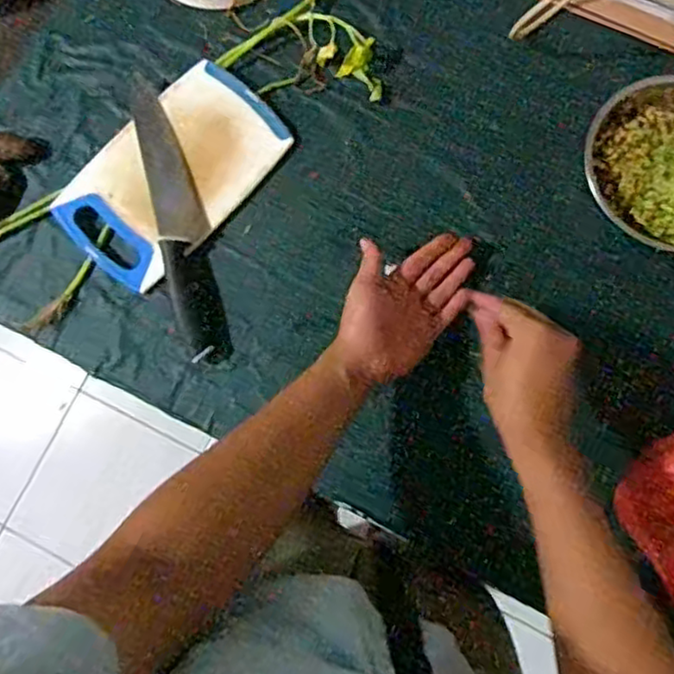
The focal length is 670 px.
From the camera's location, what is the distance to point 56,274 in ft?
2.384

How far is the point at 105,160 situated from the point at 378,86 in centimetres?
30.4

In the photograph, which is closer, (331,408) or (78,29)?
(331,408)

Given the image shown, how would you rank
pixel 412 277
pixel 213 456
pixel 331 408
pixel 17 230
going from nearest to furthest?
1. pixel 213 456
2. pixel 331 408
3. pixel 412 277
4. pixel 17 230

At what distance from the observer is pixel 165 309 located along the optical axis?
2.305 ft

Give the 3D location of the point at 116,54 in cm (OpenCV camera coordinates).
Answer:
(-25.1, -32.2, 73.2)

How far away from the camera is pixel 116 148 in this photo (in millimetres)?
698

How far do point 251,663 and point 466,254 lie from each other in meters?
0.401

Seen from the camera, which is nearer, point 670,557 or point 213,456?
point 213,456

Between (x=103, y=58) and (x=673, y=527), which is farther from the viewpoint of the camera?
(x=103, y=58)

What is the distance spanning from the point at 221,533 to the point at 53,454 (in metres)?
1.149

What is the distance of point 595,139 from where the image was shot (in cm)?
65.1

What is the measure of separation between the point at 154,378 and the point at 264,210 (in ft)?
0.683

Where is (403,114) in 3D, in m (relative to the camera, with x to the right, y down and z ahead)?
(0.074, -0.249, 0.712)

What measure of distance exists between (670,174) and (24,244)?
67.8 centimetres

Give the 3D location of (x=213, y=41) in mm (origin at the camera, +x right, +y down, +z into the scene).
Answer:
(-140, -336, 724)

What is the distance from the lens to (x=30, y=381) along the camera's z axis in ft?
5.500

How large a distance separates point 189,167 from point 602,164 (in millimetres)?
429

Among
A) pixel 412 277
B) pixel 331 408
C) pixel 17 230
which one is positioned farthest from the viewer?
pixel 17 230

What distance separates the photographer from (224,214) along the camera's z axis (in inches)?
27.62

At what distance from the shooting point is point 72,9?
74.4 centimetres

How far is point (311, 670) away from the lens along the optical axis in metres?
0.441

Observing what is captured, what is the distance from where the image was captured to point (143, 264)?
2.301ft
